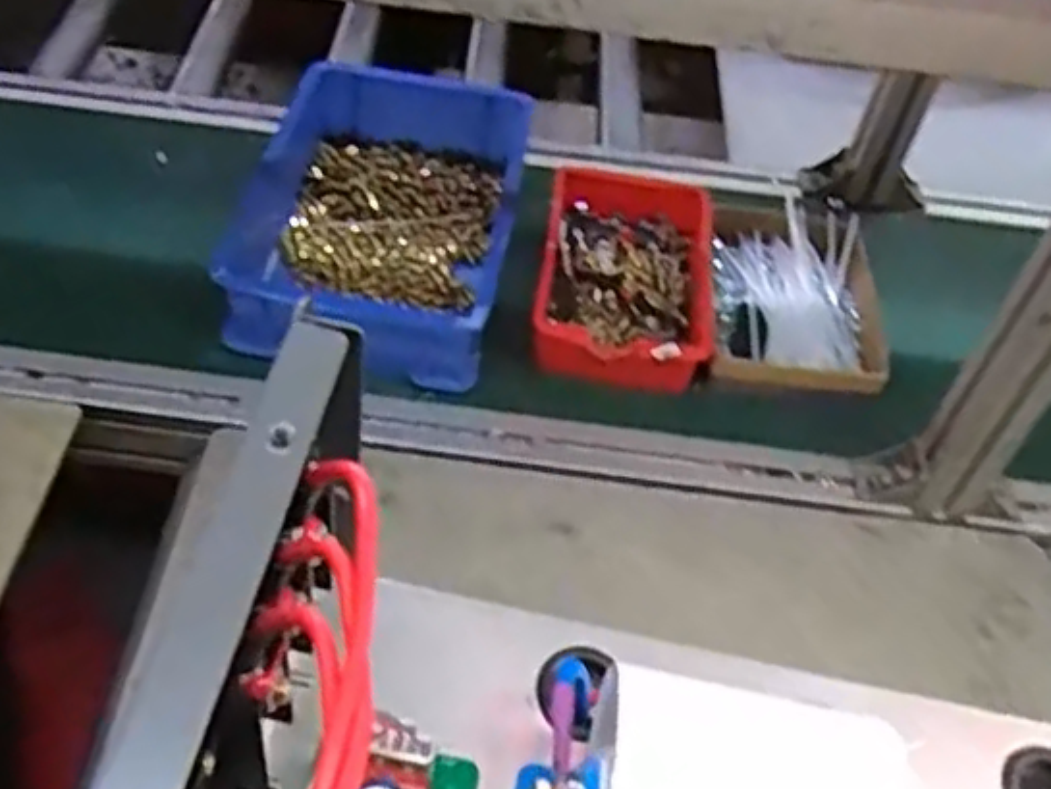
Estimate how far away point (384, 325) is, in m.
0.878
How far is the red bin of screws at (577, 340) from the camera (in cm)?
91.4
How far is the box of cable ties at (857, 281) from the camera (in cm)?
91.8
